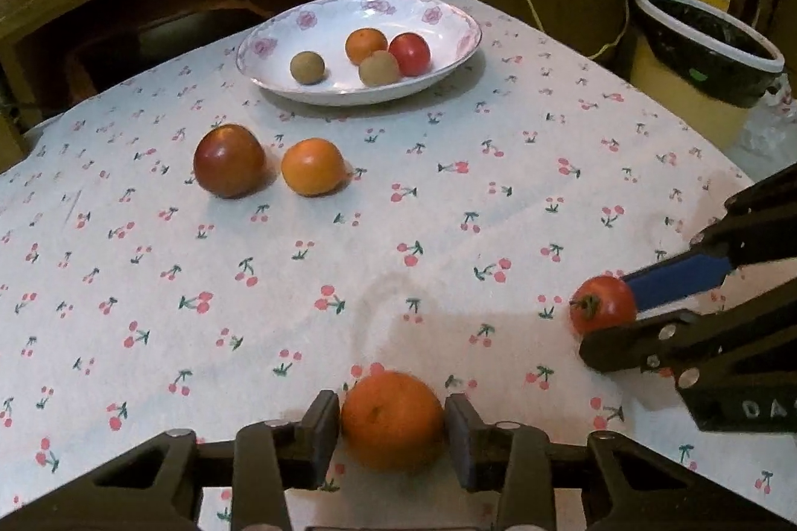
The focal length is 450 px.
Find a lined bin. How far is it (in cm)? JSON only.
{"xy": [709, 43], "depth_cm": 40.8}
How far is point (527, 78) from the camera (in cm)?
30.1
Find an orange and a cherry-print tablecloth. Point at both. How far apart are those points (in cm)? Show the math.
Orange: pixel (313, 166), depth ~ 22.4 cm
Cherry-print tablecloth: pixel (147, 301), depth ~ 20.6 cm
Offset in the image plane ~ 11.0 cm
Depth offset = 22.4 - 20.6 = 1.8 cm
Distance = sqrt(offset in the image plane**2 + depth offset**2) = sqrt(11.0**2 + 1.8**2) = 11.1 cm
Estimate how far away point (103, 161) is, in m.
0.278
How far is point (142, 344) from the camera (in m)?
0.191
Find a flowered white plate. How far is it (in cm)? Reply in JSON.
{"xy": [268, 43], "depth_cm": 31.4}
